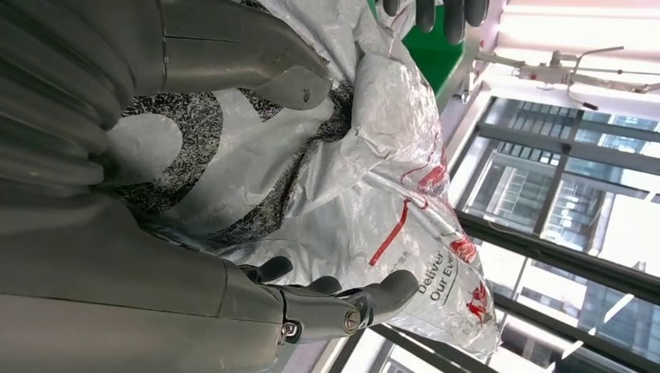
Q: Depth reading at pixel (440,76)? Use a full sentence.
A: As far as I can tell, pixel (440,76) is 608 mm from the camera.
